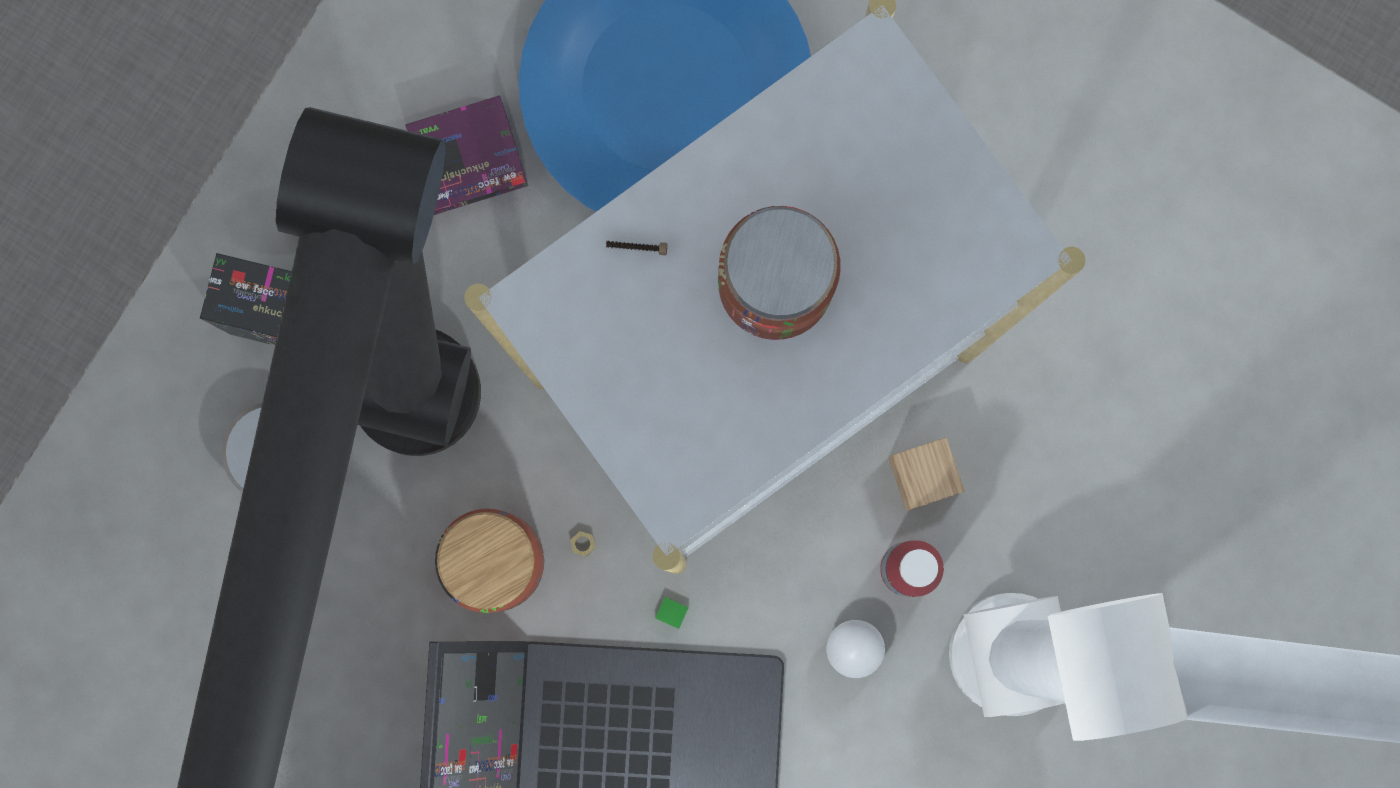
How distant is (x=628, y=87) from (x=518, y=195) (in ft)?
0.434

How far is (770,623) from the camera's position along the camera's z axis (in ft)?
8.036

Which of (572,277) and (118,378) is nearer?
(572,277)

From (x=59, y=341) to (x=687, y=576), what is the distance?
3.673ft

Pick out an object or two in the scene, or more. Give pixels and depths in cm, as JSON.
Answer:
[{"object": "jar", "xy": [489, 560], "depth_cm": 234.7}, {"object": "cube", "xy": [926, 474], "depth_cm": 240.9}]

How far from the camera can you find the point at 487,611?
2364 mm

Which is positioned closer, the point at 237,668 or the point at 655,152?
the point at 237,668

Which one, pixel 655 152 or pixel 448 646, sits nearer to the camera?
pixel 448 646

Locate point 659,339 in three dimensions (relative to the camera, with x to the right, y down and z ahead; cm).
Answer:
(-2.5, -3.3, 175.3)

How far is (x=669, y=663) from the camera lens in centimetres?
243.5

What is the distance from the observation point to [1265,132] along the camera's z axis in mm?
2476

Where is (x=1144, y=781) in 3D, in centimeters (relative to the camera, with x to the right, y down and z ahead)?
(37.6, 32.8, 244.0)

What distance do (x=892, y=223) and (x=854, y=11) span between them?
76.1cm

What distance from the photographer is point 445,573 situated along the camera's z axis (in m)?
2.347

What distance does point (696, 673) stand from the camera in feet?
7.988

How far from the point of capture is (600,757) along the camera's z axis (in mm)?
2429

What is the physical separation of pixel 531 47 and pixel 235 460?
0.431 m

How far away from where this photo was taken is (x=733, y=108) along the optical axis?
2.474 m
